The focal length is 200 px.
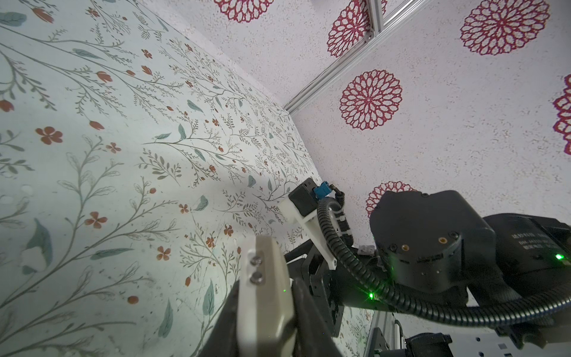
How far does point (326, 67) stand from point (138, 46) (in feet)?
2.24

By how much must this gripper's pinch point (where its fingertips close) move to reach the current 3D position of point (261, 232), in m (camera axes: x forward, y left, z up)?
(0.236, 0.011, -0.036)

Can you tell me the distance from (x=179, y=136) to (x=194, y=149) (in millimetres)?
26

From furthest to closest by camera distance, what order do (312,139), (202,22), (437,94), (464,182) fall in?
(312,139) > (437,94) > (464,182) > (202,22)

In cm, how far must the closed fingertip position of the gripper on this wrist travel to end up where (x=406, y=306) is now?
11.2

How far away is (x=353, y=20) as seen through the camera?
2.158ft

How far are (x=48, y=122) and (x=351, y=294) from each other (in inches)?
12.79

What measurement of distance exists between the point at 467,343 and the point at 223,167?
469mm

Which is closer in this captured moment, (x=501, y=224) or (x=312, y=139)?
(x=501, y=224)

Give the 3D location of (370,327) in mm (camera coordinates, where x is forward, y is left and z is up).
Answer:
(480, -246, -340)

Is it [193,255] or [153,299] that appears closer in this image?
[153,299]

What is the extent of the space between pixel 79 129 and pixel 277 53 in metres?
0.61

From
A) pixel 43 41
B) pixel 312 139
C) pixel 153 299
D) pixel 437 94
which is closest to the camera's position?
pixel 153 299

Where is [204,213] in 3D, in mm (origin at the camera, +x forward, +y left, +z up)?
(259, 83, -44)

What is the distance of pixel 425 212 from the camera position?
148mm

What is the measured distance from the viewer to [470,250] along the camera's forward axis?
137 millimetres

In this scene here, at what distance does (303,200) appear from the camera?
0.23 m

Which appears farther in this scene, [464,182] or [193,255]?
[464,182]

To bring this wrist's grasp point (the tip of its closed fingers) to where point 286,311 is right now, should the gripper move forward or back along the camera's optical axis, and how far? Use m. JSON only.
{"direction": "back", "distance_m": 0.030}

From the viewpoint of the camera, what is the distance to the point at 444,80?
24.34 inches

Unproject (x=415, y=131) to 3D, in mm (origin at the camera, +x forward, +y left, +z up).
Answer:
(656, -485, 141)

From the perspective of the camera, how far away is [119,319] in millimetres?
151

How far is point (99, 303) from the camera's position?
0.15m

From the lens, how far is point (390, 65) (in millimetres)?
707

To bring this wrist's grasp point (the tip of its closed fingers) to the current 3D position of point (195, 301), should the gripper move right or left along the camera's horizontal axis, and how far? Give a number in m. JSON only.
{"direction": "left", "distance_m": 0.072}

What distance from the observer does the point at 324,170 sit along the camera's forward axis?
82.2 centimetres

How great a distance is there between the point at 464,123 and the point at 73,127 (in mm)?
869
